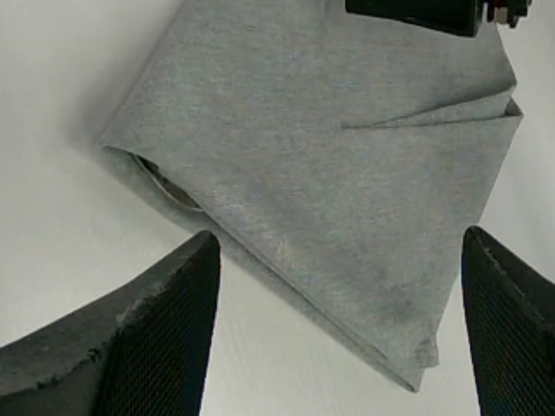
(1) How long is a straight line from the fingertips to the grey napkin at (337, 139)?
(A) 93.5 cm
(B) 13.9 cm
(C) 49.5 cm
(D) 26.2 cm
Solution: (D) 26.2 cm
